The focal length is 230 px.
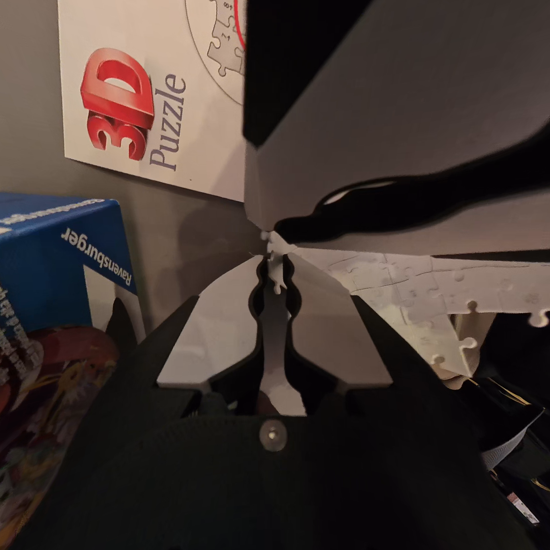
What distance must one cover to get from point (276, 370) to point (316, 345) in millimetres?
147

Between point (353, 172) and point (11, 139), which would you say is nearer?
point (353, 172)

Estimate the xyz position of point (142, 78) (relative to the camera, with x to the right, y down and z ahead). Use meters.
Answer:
(-0.055, -0.081, 0.095)

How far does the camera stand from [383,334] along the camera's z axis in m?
0.077

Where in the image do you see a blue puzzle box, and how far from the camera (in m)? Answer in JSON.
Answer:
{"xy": [44, 267], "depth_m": 0.063}

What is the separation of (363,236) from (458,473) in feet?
0.187

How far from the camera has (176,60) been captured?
0.097 meters

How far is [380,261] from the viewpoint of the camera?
5.94 inches

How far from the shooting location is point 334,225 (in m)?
0.075

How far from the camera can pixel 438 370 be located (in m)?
0.348

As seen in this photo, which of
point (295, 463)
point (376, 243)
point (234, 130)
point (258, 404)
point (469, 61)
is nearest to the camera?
point (469, 61)

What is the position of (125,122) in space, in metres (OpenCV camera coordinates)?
(-0.064, -0.065, 0.099)

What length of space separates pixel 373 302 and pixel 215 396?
0.128 metres

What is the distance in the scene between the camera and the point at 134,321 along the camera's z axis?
11.7 centimetres

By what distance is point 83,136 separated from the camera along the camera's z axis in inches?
3.78

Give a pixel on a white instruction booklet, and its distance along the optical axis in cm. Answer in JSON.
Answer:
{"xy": [125, 89], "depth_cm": 9.5}

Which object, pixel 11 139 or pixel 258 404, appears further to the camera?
pixel 258 404

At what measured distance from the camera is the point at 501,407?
1.421 feet

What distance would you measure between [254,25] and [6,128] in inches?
4.78
